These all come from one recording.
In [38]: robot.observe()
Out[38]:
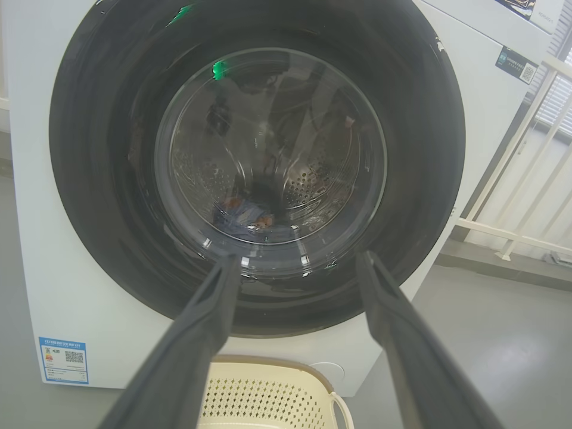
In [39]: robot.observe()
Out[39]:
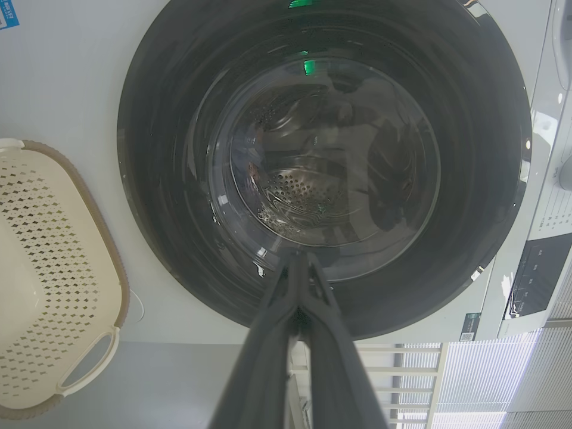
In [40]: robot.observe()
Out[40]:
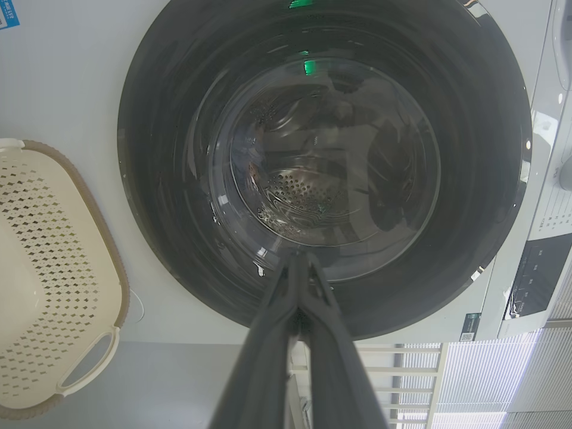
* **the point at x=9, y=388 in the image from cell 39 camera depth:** 35.2 centimetres
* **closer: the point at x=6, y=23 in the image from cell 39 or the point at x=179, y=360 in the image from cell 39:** the point at x=6, y=23 in the image from cell 39
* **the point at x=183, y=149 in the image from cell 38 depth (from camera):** 37.7 centimetres
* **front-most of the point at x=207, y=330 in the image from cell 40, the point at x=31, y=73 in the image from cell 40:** the point at x=31, y=73 in the image from cell 40
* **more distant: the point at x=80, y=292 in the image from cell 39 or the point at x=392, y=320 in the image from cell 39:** the point at x=80, y=292 in the image from cell 39
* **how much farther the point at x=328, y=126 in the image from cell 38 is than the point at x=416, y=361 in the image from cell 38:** 32.1 centimetres
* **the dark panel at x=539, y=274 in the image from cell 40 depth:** 39.5 centimetres
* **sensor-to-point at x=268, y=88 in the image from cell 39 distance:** 35.2 centimetres
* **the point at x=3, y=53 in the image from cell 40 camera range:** 36.5 centimetres
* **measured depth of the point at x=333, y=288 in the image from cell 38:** 43.4 centimetres
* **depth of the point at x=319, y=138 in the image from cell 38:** 39.2 centimetres
